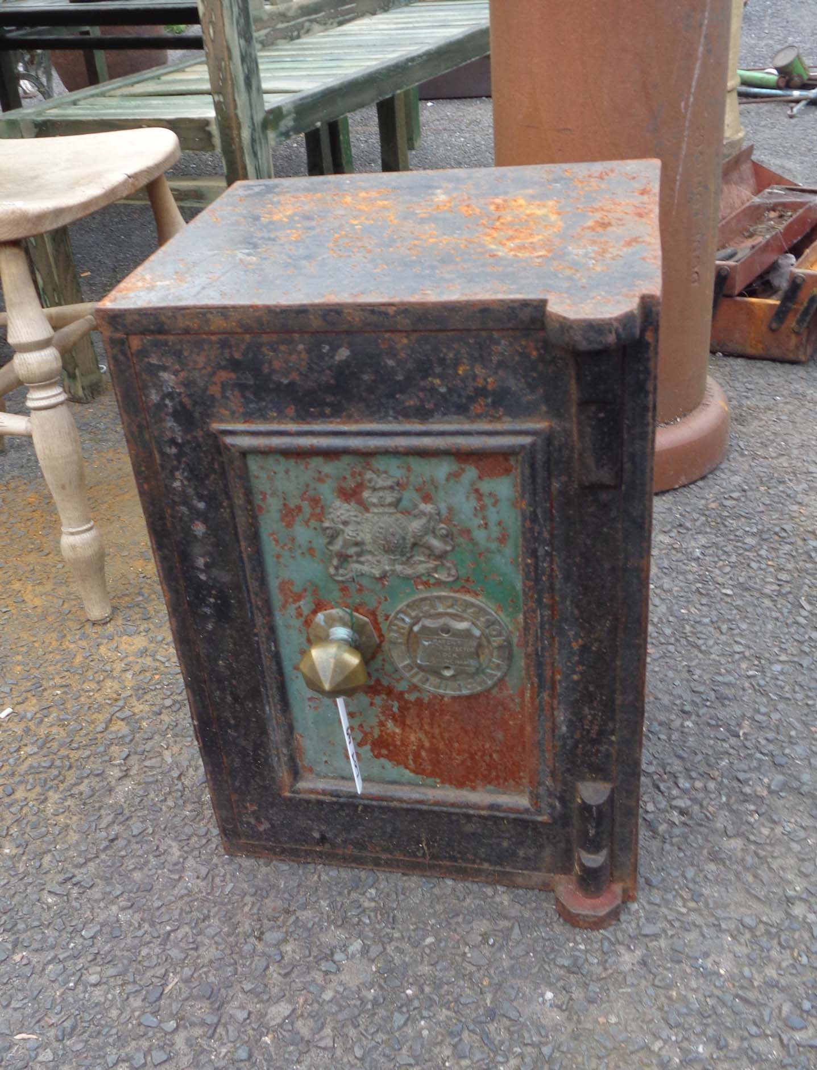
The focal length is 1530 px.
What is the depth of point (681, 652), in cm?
141.2
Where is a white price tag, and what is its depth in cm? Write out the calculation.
Position in the image: (349, 744)
Edges: (339, 699), (359, 793)
Span in pixels = √((359 - 339)² + (793 - 699)²) = 96 px
Real span ≈ 6.9 cm
Distance from the camera = focal length × real span / span in pixels = 1530 × 6.9 / 96 = 110.0 cm
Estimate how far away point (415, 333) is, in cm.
94.8
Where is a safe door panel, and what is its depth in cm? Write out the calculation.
Position in the image: (417, 602)
Edges: (359, 434), (472, 807)
Span in pixels = √((472 - 359)² + (807 - 434)²) = 390 px
Real span ≈ 26.6 cm
Distance from the camera = focal length × real span / span in pixels = 1530 × 26.6 / 390 = 104.4 cm
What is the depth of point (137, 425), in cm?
101.6
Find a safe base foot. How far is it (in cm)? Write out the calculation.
Position in the image: (587, 904)
Edges: (555, 896), (620, 913)
Span in pixels = √((620 - 555)² + (913 - 896)²) = 67 px
Real span ≈ 5.0 cm
Distance from the camera = focal length × real span / span in pixels = 1530 × 5.0 / 67 = 114.2 cm
